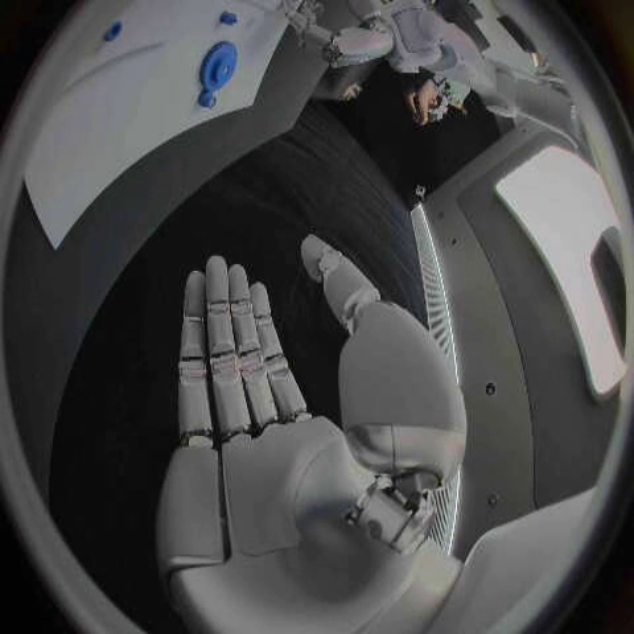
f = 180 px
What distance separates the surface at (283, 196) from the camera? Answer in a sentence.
The camera's distance to the surface at (283, 196) comes out to 37.2 inches.
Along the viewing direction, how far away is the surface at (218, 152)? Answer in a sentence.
Measured from the camera, the surface at (218, 152) is 11.1 inches away.
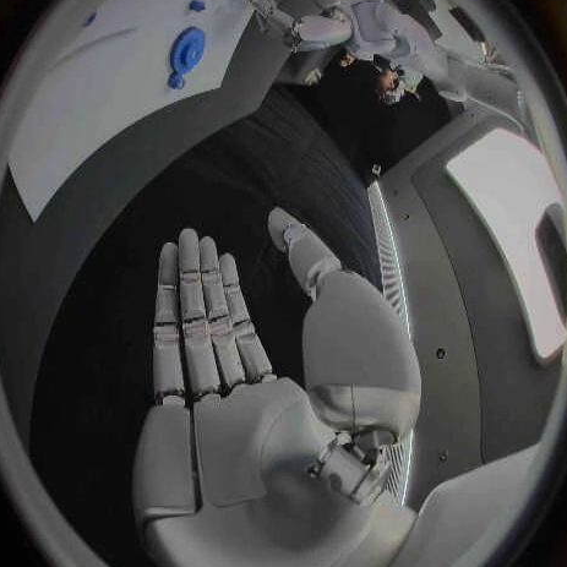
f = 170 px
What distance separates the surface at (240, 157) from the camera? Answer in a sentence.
The camera's distance to the surface at (240, 157) comes out to 35.9 inches.
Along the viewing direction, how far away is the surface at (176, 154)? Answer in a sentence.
Measured from the camera, the surface at (176, 154) is 11.4 inches away.
